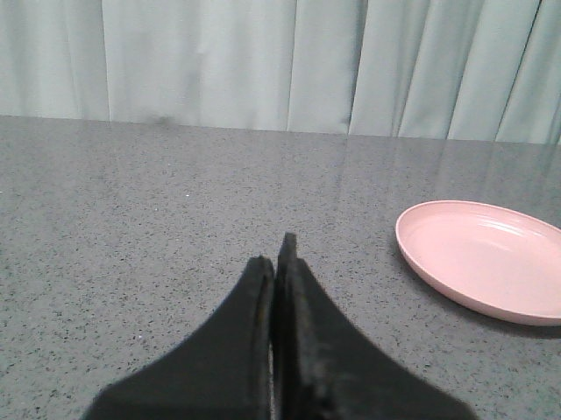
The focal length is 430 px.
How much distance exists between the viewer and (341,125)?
808 mm

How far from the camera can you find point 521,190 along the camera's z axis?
632mm

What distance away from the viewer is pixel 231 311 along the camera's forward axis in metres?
0.088

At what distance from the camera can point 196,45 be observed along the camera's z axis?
73.3cm

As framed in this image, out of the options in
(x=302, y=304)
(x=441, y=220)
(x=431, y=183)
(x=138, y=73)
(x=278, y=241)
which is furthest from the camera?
(x=138, y=73)

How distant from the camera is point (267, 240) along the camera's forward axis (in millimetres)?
463

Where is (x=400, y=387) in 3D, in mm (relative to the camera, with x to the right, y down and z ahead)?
(17, 28, 62)

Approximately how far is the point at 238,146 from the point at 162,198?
0.709 feet

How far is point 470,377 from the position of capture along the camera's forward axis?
12.42 inches

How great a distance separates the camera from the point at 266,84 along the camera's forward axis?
0.768 metres

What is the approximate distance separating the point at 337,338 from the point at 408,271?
14.66 inches

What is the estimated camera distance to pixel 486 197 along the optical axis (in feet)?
1.974

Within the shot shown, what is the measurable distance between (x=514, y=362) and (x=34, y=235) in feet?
1.485

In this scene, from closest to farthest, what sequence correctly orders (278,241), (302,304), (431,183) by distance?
(302,304), (278,241), (431,183)

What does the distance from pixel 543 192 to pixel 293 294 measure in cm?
65.0

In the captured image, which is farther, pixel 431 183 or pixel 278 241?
pixel 431 183

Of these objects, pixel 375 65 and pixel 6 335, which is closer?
pixel 6 335

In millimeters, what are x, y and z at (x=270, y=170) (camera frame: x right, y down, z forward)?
(-16, -30, 637)

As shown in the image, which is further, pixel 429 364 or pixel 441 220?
pixel 441 220

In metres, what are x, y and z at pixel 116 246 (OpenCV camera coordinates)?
(-0.167, 0.056, 0.436)

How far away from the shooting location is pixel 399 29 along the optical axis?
0.733 meters

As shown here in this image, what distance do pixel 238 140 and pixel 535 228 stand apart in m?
0.461

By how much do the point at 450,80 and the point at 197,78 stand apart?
0.455m
